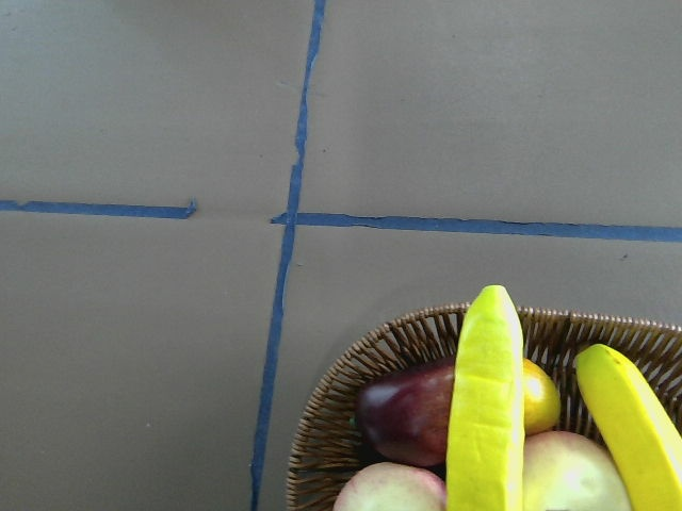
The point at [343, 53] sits 41 centimetres from the camera.
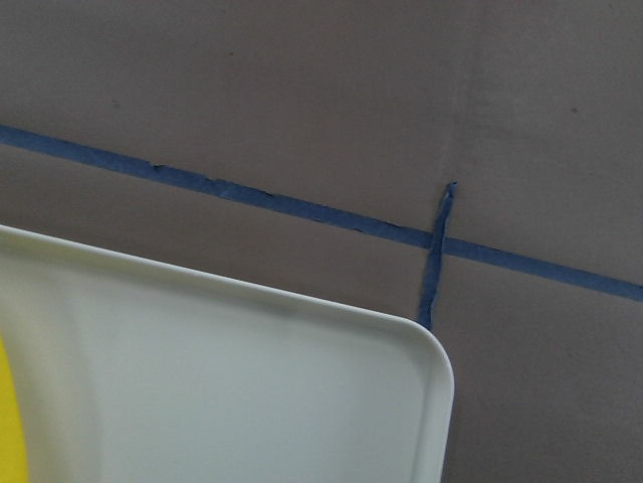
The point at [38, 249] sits 23 centimetres from the camera.
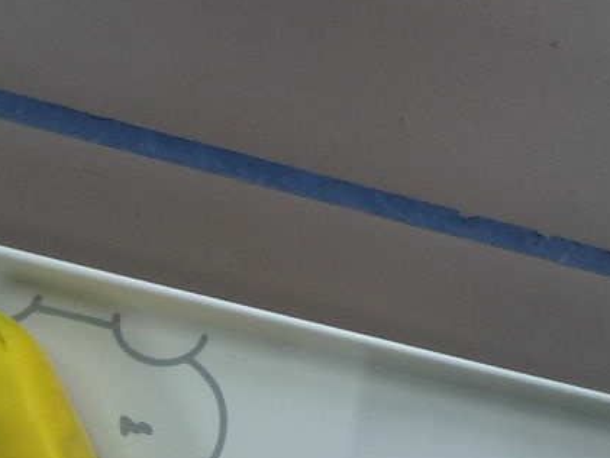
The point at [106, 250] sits 23 centimetres from the camera.
